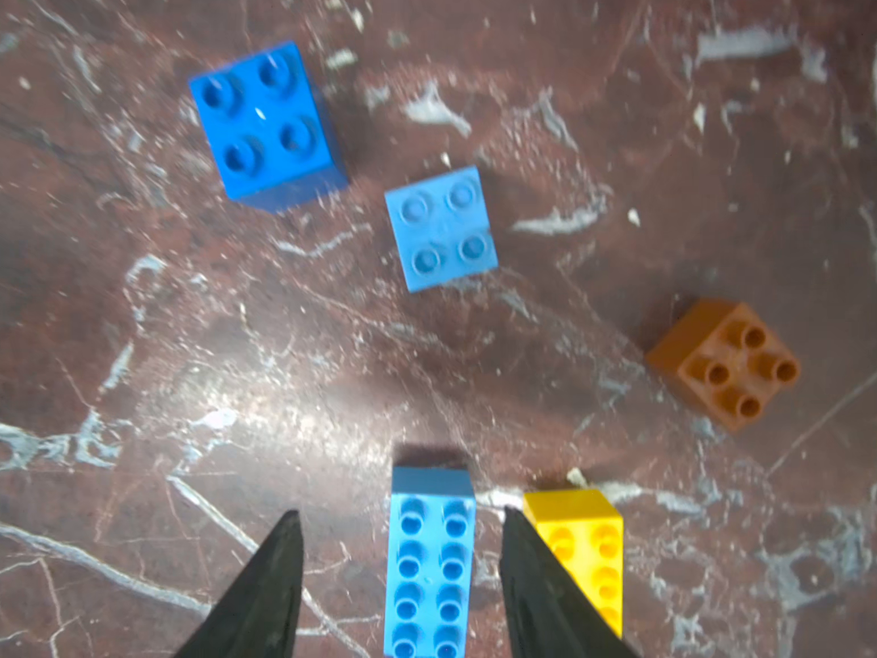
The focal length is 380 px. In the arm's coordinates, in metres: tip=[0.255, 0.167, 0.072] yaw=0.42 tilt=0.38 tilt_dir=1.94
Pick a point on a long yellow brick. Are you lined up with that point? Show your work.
Long yellow brick: at (587, 543)
Going straight down, the gripper lands at: (399, 429)
Error right in the picture ≈ 0.070 m
Error up in the picture ≈ -0.034 m
Picture right, in the arm's axes = (cos(yaw), sin(yaw)) = (cos(0.42), sin(0.42)) = (0.913, 0.408)
Picture up, in the arm's axes = (-sin(yaw), cos(yaw)) = (-0.408, 0.913)
Move = error right × picture right + error up × picture up = 0.070 × (0.913, 0.408) + (-0.034) × (-0.408, 0.913) = (0.078, -0.002) m
Goal = tip + move = (0.255, 0.167) + (0.078, -0.002) = (0.333, 0.165) m
Length of the move = √(0.078² + (-0.002)²) = 0.078 m
Lined up (within 0.02 m)? 0.078 ≥ 0.02, so no
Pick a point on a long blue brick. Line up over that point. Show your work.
Long blue brick: at (428, 571)
Going straight down, the gripper lands at: (399, 429)
Error right in the picture ≈ 0.011 m
Error up in the picture ≈ -0.046 m
Picture right, in the arm's axes = (cos(yaw), sin(yaw)) = (cos(0.42), sin(0.42)) = (0.913, 0.408)
Picture up, in the arm's axes = (-sin(yaw), cos(yaw)) = (-0.408, 0.913)
Move = error right × picture right + error up × picture up = 0.011 × (0.913, 0.408) + (-0.046) × (-0.408, 0.913) = (0.029, -0.038) m
Goal = tip + move = (0.255, 0.167) + (0.029, -0.038) = (0.284, 0.129) m
Length of the move = √(0.029² + (-0.038)²) = 0.048 m
Lined up to begin with (within 0.02 m)? 0.048 ≥ 0.02, so no
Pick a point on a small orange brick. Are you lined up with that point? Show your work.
Small orange brick: at (725, 366)
Going straight down, the gripper lands at: (399, 429)
Error right in the picture ≈ 0.112 m
Error up in the picture ≈ 0.031 m
Picture right, in the arm's axes = (cos(yaw), sin(yaw)) = (cos(0.42), sin(0.42)) = (0.913, 0.408)
Picture up, in the arm's axes = (-sin(yaw), cos(yaw)) = (-0.408, 0.913)
Move = error right × picture right + error up × picture up = 0.112 × (0.913, 0.408) + 0.031 × (-0.408, 0.913) = (0.090, 0.074) m
Goal = tip + move = (0.255, 0.167) + (0.090, 0.074) = (0.345, 0.241) m
Length of the move = √(0.090² + 0.074²) = 0.117 m
Lined up (within 0.02 m)? 0.117 ≥ 0.02, so no
